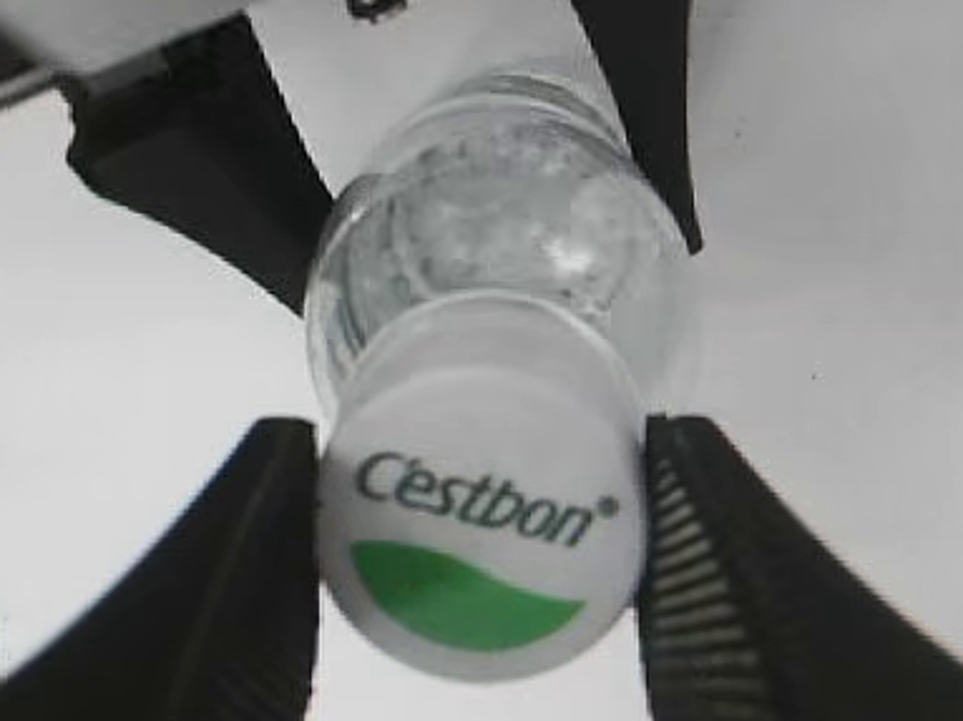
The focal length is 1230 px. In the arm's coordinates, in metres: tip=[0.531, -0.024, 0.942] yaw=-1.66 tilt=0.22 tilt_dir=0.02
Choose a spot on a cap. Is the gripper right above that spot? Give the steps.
Cap: pixel (486, 528)
Spot straight below the gripper: (485, 511)
Offset right in the picture ≈ 0.001 m
Offset up in the picture ≈ 0.003 m
Picture right, in the arm's axes = (cos(yaw), sin(yaw)) = (cos(-1.66), sin(-1.66)) = (-0.089, -0.996)
Picture up, in the arm's axes = (-sin(yaw), cos(yaw)) = (0.996, -0.089)
Move = offset right × picture right + offset up × picture up = 0.001 × (-0.089, -0.996) + 0.003 × (0.996, -0.089) = (0.003, -0.001) m
New position = tip + move = (0.531, -0.024) + (0.003, -0.001) = (0.534, -0.025) m
Distance to move = √(0.003² + (-0.001)²) = 0.003 m
Lined up (within 0.02 m)? 0.003 < 0.02, so yes
